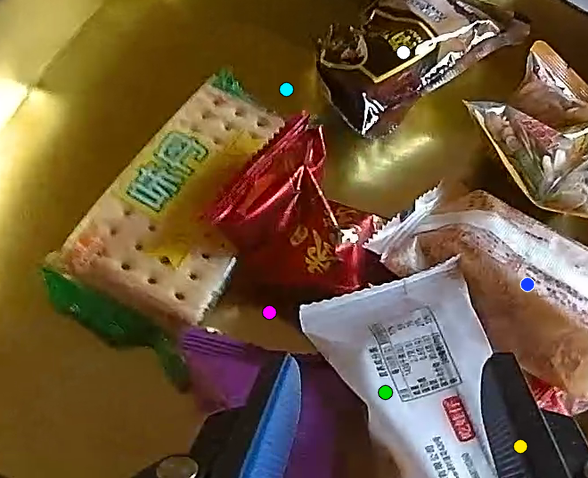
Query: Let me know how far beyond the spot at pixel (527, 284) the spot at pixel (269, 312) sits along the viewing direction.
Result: 30 mm
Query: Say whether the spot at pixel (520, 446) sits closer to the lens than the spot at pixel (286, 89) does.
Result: yes
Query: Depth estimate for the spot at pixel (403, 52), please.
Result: 203 mm
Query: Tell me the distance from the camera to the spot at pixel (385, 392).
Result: 131 mm
